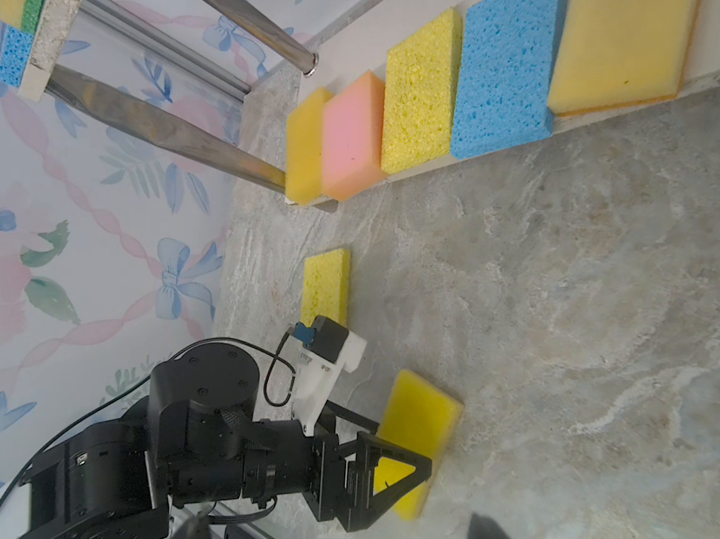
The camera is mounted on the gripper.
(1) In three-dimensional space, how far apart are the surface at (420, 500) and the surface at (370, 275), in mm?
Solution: Around 236 mm, point to point.
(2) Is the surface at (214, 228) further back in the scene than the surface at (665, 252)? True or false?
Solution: True
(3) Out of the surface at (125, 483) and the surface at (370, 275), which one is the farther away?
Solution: The more distant is the surface at (370, 275).
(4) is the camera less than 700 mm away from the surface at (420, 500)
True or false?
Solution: True
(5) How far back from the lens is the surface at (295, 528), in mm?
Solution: 499 mm, roughly.
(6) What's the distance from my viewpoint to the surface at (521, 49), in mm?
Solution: Looks like 330 mm.
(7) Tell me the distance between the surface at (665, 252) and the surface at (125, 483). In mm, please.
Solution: Roughly 401 mm.
